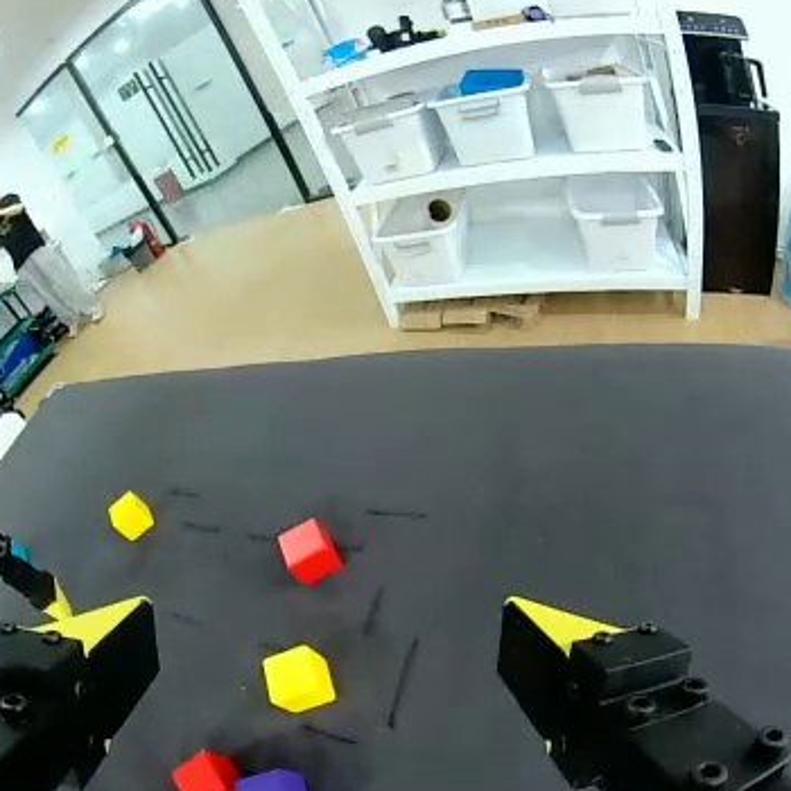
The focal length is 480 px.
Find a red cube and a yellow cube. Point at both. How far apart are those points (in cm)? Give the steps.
Red cube: pixel (308, 545), depth ≈ 31.5 cm
Yellow cube: pixel (297, 674), depth ≈ 25.1 cm
Difference in the image plane ≈ 6.4 cm
Depth difference = 31.5 − 25.1 = 6.4 cm
Total distance = √(difference in the image plane² + depth difference²) = √(6.4² + 6.4²) = 9.1 cm
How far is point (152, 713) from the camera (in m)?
0.295
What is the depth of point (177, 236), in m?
4.200
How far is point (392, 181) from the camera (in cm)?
134.8
